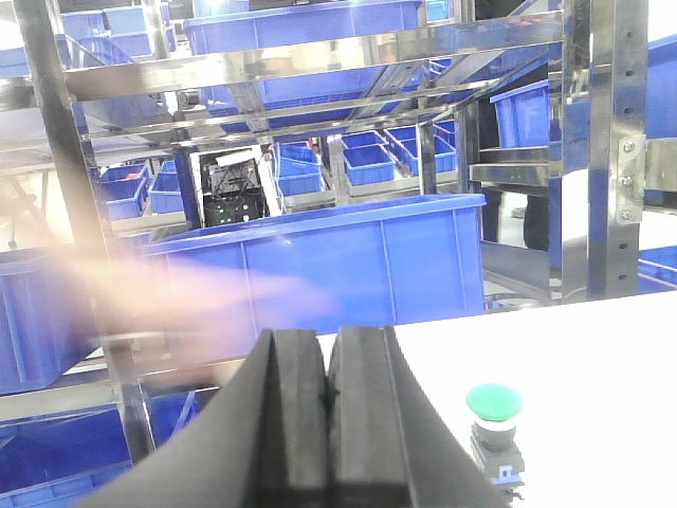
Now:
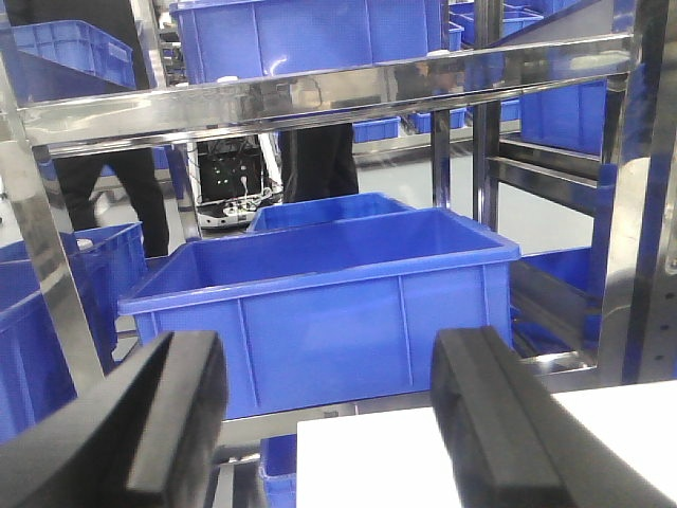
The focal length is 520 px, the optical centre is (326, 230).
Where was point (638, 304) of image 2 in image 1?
[596, 256]
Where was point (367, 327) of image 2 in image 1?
[354, 269]
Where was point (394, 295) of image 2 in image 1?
[377, 240]
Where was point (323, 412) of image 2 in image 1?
hidden
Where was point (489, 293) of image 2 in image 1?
[460, 238]
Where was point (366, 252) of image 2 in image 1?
hidden
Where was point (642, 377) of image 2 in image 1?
hidden
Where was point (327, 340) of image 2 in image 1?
[319, 281]
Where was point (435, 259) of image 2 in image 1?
[411, 207]
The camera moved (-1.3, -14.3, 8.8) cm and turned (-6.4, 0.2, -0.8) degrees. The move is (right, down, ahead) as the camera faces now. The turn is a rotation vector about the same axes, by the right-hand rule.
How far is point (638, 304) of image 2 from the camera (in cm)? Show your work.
In image 1: (596, 256)
Lens distortion: small
With the camera's turn undone = (596, 256) rotated by (6.4, -0.2, 0.8) degrees = (594, 202)
Shift in y = 202 - 304 = -102 px
Pixels from centre = 202 - 230 = -28 px
Depth = (focal length * move down - pixels from centre * move ahead) / shift = (520 * (-14.3) - (-28) * 8.8) / (-102) = (-7436 - (-246.4)) / (-102) = -7189.6 / (-102) = 70.5 cm
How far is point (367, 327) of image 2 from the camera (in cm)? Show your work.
In image 1: (354, 269)
Lens distortion: small
With the camera's turn undone = (354, 269) rotated by (6.4, -0.2, 0.8) degrees = (352, 211)
Shift in y = 211 - 327 = -116 px
Pixels from centre = 211 - 230 = -19 px
Depth = (focal length * move down - pixels from centre * move ahead) / shift = (520 * (-14.3) - (-19) * 8.8) / (-116) = (-7436 - (-167.2)) / (-116) = -7268.8 / (-116) = 62.7 cm
